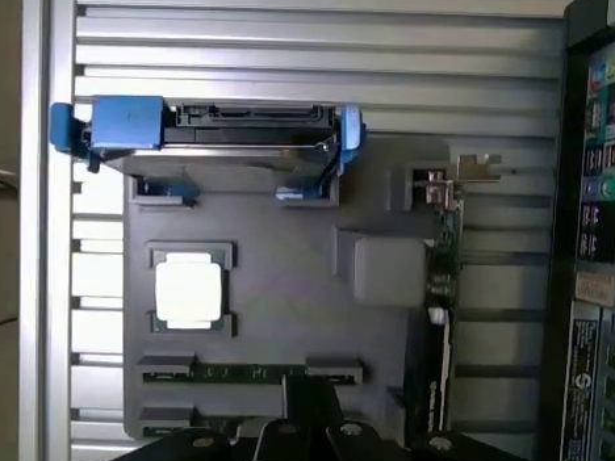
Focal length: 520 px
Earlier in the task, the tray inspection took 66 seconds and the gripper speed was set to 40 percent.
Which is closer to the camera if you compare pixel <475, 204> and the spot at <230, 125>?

The spot at <230, 125>.

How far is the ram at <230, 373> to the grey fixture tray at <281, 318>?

2.0 inches.

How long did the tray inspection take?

The tray inspection took 66 seconds.

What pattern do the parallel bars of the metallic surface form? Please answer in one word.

Stripes

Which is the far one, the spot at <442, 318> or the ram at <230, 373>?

The ram.

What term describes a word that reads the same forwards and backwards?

A palindrome

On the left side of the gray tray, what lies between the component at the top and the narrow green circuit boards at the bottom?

A bright white square piece

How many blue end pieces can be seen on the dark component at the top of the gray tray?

There are two blue end pieces.

